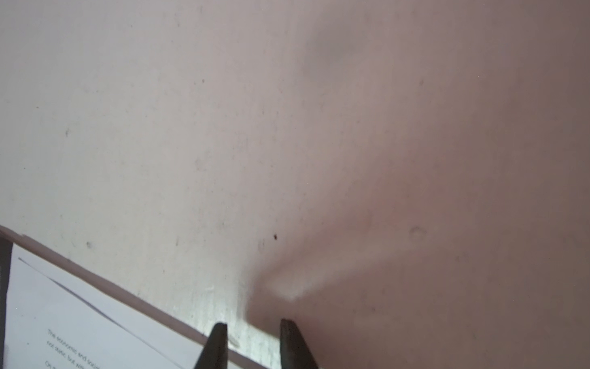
the point at (537, 352) z-depth (m): 0.080
greater camera distance (the point at (141, 184), the point at (36, 185)): point at (36, 185)
camera proximity the point at (313, 301) vs the point at (60, 299): point at (313, 301)
